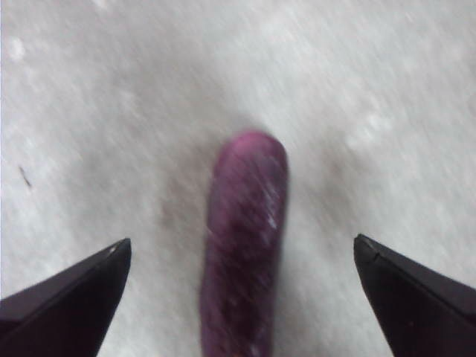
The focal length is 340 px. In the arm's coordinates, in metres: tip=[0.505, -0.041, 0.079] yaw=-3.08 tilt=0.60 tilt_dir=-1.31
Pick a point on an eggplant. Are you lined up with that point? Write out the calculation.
Eggplant: at (244, 237)
Going straight down, the gripper lands at: (251, 248)
Offset right in the picture ≈ -0.003 m
Offset up in the picture ≈ 0.005 m
Picture right, in the arm's axes = (cos(yaw), sin(yaw)) = (cos(-3.08), sin(-3.08)) = (-0.998, -0.062)
Picture up, in the arm's axes = (-sin(yaw), cos(yaw)) = (0.062, -0.998)
Move = offset right × picture right + offset up × picture up = -0.003 × (-0.998, -0.062) + 0.005 × (0.062, -0.998) = (0.003, -0.005) m
New position = tip + move = (0.505, -0.041) + (0.003, -0.005) = (0.508, -0.046) m
Length of the move = √(0.003² + (-0.005)²) = 0.006 m
Lined up (within 0.02 m)? 0.006 < 0.02, so yes
